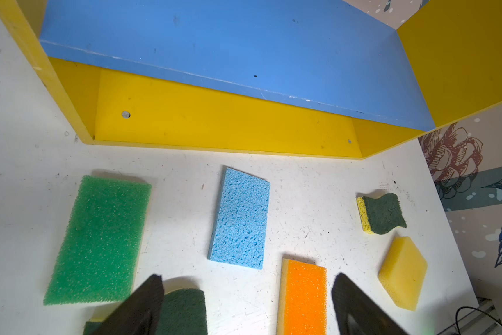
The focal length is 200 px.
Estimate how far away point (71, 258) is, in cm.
18.6
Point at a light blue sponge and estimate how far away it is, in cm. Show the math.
Pixel: (240, 219)
Endpoints: (215, 213), (266, 222)
Size in the image = sqrt((266 - 215)^2 + (222 - 213)^2) = 52 px
Real size: about 7.7 cm
Depth = focal length * real size / size in the image = 200 * 7.7 / 52 = 29.6 cm
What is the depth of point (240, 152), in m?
0.323
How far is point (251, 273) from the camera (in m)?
0.275
